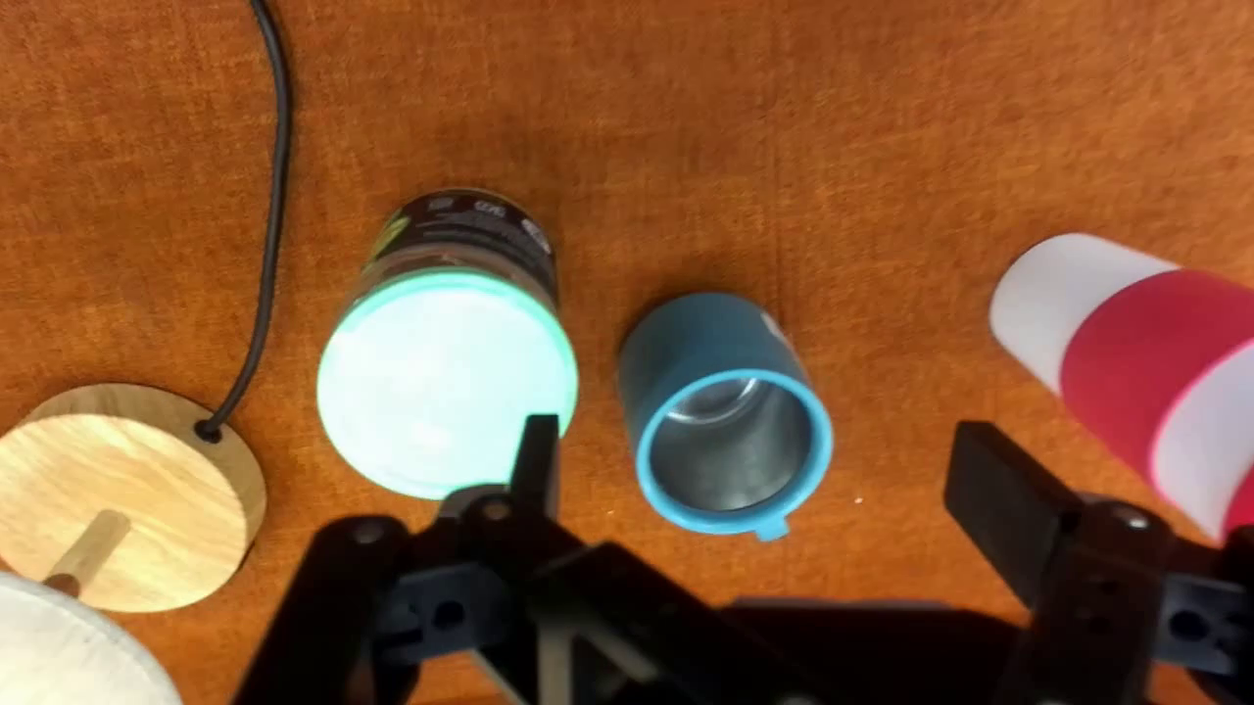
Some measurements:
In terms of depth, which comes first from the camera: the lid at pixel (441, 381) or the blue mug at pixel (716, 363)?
Checking the lid at pixel (441, 381) against the blue mug at pixel (716, 363), the one with less depth is the lid.

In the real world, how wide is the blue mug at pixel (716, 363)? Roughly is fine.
The physical width of the blue mug at pixel (716, 363) comes out to 8 centimeters.

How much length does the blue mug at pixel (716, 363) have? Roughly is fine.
The longest visible dimension of the blue mug at pixel (716, 363) is 11 centimeters.

